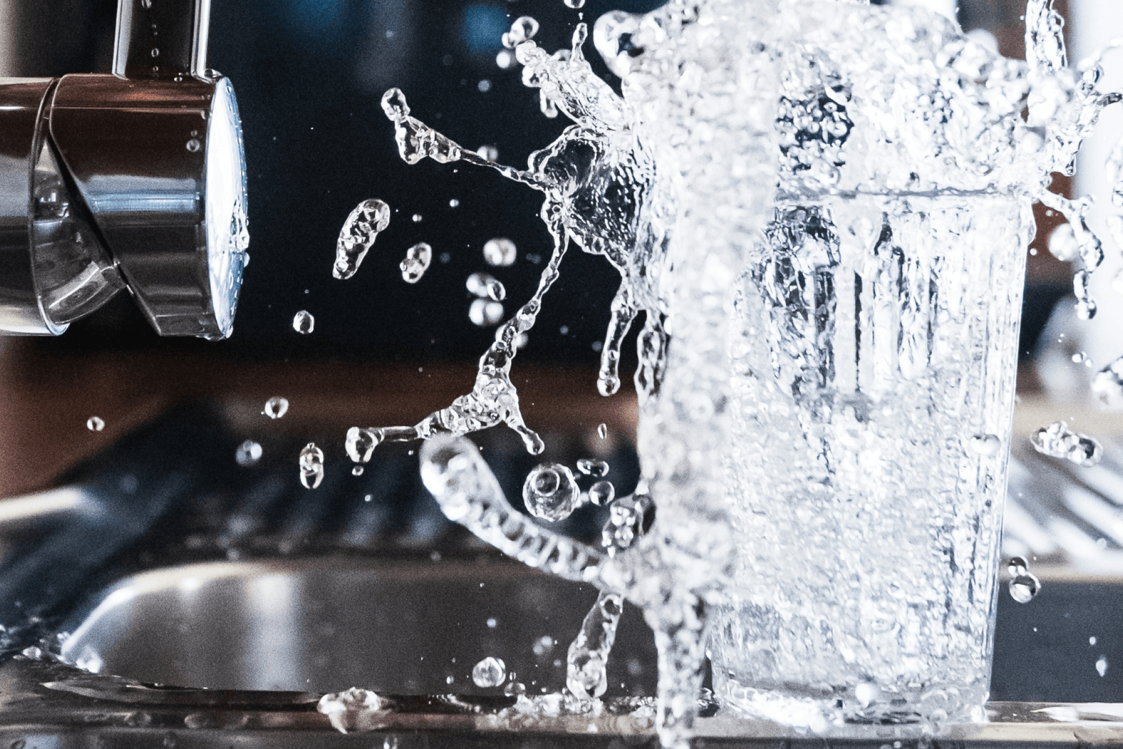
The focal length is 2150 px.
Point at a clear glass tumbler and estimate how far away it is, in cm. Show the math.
Position in the image: (870, 458)
Opposite edges: (838, 723), (900, 198)
Apparent size = sqrt((900 - 838)**2 + (723 - 198)**2) = 529 px
Real size ~ 11.2 cm
Distance from the camera = focal length * real size / apparent size = 2150 * 11.2 / 529 = 45.5 cm
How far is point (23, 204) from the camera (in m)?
0.426
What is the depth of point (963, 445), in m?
0.455
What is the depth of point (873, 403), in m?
0.456
